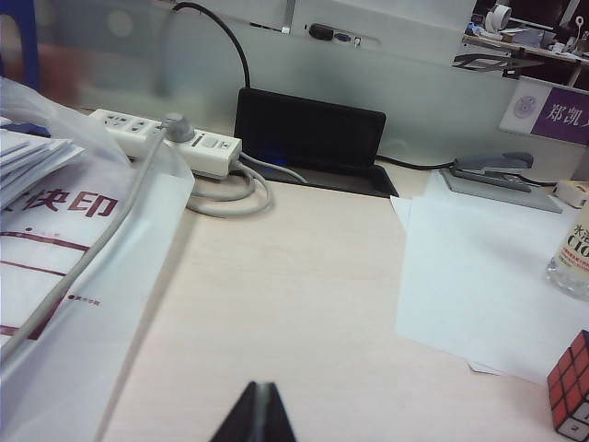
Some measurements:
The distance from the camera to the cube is 0.318 m.
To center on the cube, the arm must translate right.
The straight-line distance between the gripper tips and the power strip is 0.442 m.
